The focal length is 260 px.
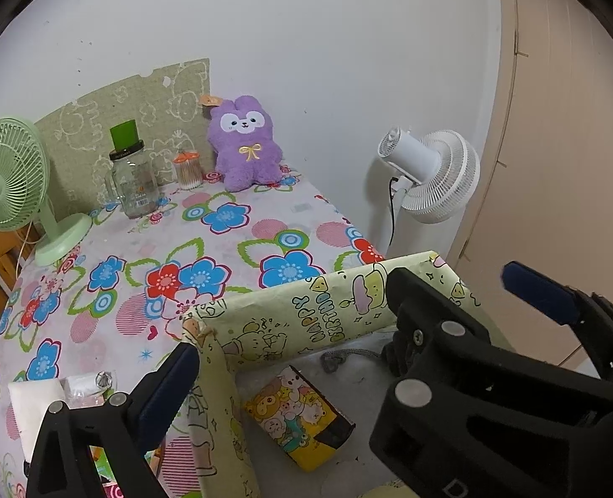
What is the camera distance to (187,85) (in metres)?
0.439

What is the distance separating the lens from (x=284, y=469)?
137 mm

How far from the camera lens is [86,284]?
288 millimetres

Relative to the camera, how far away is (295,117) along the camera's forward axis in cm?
59.2

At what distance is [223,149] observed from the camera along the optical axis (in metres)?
0.465

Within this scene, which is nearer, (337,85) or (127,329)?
(127,329)

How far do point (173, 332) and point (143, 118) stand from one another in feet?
1.576

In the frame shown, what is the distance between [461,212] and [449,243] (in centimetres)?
22.6

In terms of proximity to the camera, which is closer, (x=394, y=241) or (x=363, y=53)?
(x=363, y=53)

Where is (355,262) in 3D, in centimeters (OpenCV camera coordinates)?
(6.3, 1.6, 32.8)

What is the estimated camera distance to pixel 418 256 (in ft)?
0.627

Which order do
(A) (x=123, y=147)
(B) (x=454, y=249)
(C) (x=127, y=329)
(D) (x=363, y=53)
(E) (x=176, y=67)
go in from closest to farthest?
(C) (x=127, y=329), (A) (x=123, y=147), (E) (x=176, y=67), (D) (x=363, y=53), (B) (x=454, y=249)

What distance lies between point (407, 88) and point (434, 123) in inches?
7.32

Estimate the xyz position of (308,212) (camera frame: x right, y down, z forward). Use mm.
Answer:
(3, -60, 422)

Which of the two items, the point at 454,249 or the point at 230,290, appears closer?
the point at 230,290

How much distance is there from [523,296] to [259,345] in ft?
0.592

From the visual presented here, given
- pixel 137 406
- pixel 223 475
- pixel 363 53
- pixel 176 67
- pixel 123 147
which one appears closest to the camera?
pixel 137 406

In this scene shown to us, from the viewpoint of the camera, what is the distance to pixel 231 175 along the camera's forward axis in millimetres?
468

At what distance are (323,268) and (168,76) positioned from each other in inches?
20.42

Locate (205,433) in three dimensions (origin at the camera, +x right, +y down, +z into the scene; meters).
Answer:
(-0.048, 0.087, 0.093)

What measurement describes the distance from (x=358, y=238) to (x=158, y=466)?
366 mm

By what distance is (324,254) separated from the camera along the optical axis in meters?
0.340

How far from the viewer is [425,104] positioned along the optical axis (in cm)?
69.5
